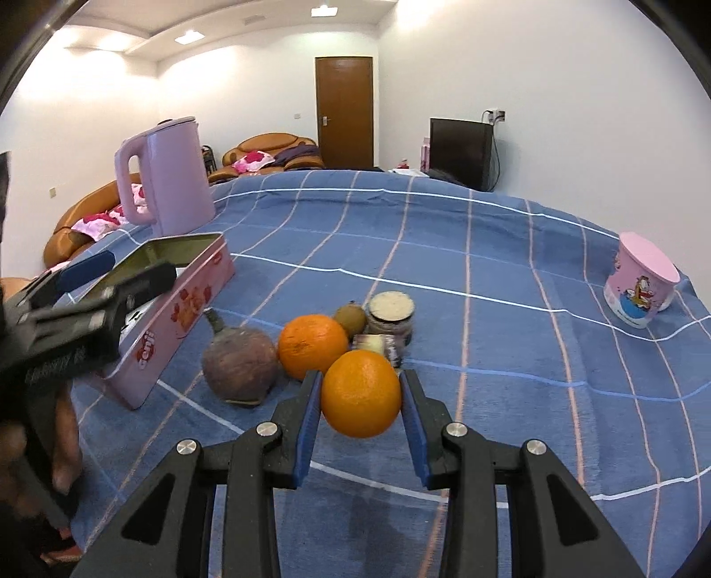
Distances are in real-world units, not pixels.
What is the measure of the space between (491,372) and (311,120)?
4437 millimetres

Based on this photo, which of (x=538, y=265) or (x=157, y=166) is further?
(x=157, y=166)

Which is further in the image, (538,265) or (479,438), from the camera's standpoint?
(538,265)

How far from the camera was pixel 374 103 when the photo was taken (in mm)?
3461

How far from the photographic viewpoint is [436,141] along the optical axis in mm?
1734

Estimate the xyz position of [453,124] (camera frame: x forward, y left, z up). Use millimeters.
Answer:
(1449, -634, 1214)

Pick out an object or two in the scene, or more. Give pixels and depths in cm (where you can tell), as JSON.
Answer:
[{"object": "tin", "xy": [178, 320], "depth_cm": 19.7}, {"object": "small brown fruit", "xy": [350, 315], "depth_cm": 19.8}, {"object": "pink cup", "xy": [640, 285]}, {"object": "lilac kettle", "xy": [165, 174], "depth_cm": 34.3}, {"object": "dull purple fruit", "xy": [240, 367], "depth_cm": 15.1}]

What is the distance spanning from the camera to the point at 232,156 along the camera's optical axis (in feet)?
10.201

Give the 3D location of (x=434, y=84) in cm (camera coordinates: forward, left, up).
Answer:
(177.9, -68.0, 198.5)

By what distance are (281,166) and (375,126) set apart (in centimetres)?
185.1

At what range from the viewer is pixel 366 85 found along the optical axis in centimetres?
323.2

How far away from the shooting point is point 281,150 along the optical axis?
3.260 metres

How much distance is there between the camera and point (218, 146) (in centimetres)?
329.1

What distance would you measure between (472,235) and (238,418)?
333mm

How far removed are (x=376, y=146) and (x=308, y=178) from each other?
167.60 inches

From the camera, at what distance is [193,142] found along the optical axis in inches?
14.09

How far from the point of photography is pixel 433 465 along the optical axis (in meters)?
0.064

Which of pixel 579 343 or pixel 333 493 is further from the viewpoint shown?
pixel 579 343
